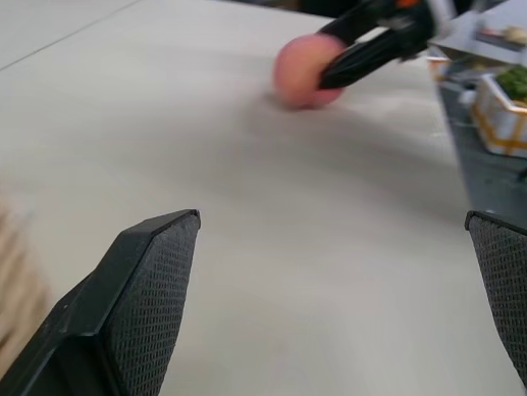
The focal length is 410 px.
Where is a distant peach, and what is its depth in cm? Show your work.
Location: (305, 70)
Edges: (306, 108), (309, 33)
Size in pixels = sqrt((309 - 306)^2 + (108 - 33)^2) = 75 px
Real size: about 5.9 cm
Depth = focal length * real size / size in pixels = 410 * 5.9 / 75 = 32.3 cm
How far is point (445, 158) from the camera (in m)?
0.312
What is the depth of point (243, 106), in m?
0.331
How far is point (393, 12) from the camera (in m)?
0.290
